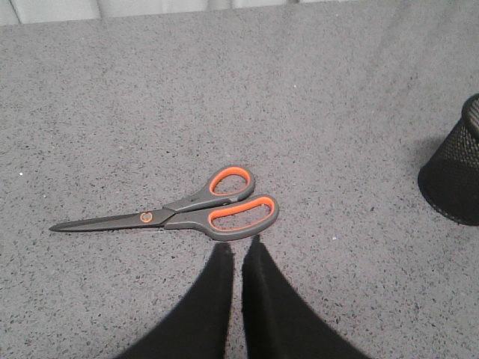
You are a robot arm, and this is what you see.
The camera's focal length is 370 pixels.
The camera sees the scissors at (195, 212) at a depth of 33.7 cm.
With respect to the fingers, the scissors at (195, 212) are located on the left.
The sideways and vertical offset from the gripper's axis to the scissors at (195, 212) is 3.7 cm left and 8.7 cm down.
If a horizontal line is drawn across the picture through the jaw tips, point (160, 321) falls below it.
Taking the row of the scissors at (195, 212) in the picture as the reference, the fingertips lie below it.
